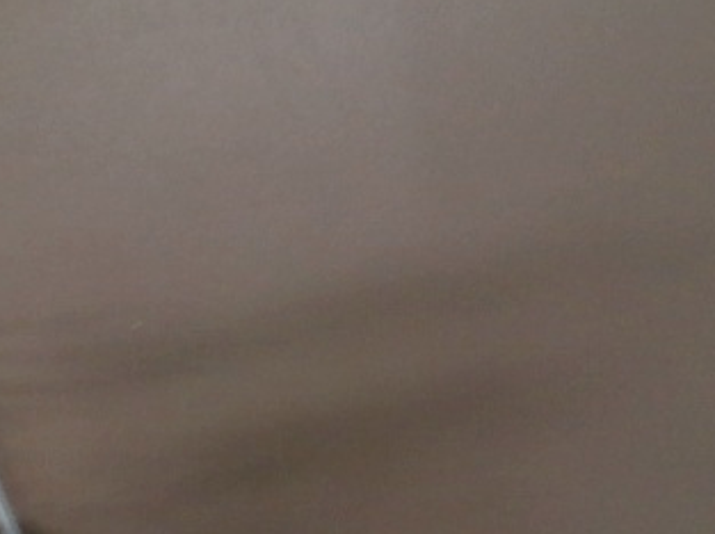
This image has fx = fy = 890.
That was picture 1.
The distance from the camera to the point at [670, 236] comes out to 55.2 cm.
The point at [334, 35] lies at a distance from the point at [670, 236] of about 23.1 cm.
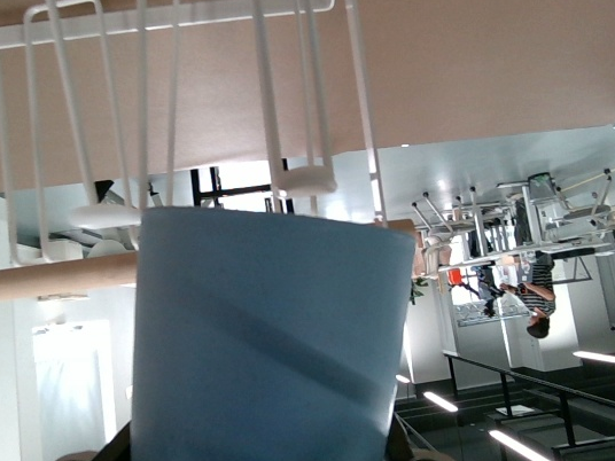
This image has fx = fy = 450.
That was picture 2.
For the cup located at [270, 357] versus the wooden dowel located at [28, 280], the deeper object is the wooden dowel.
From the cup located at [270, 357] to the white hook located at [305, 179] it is 8.2 cm.
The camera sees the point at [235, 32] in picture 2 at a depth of 31.4 cm.
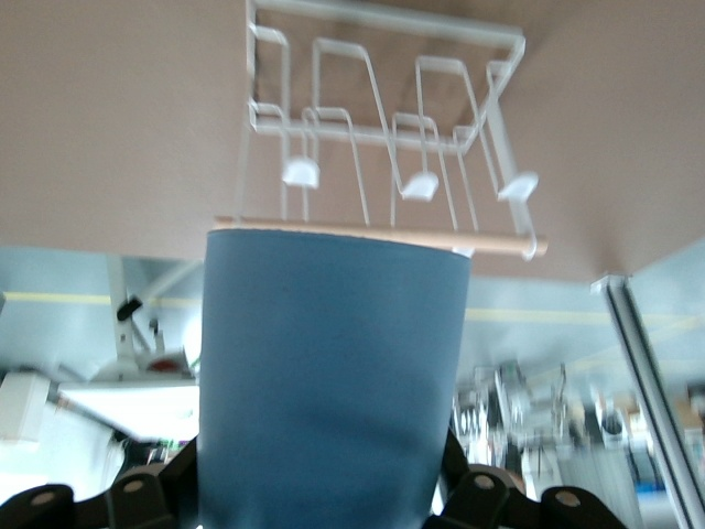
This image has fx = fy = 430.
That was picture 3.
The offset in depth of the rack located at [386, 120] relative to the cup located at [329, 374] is 34.3 cm.
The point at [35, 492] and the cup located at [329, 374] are 8.0 cm apart.
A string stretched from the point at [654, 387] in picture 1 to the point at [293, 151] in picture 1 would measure 26.7 cm.
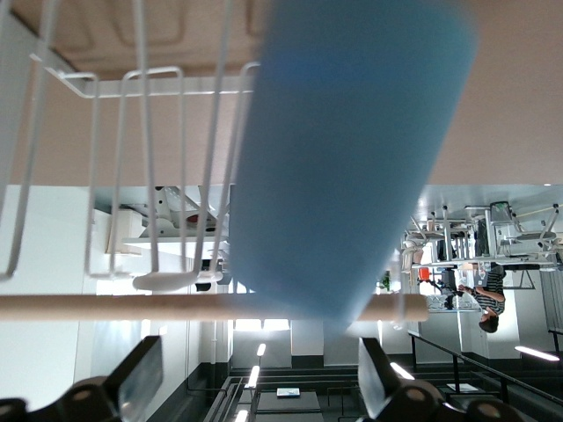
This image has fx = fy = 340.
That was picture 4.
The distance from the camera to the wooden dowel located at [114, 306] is 17.2 cm.
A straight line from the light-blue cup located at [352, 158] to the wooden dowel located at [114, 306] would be 13.7 cm long.
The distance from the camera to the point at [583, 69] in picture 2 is 45.9 cm.
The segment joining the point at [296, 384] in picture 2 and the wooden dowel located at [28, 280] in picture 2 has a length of 14.9 cm.
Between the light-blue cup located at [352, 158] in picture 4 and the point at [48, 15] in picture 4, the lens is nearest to the light-blue cup located at [352, 158] in picture 4.
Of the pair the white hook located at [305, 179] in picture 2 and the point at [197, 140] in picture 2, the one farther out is the point at [197, 140] in picture 2.
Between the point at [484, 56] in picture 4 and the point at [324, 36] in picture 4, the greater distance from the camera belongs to the point at [484, 56] in picture 4.
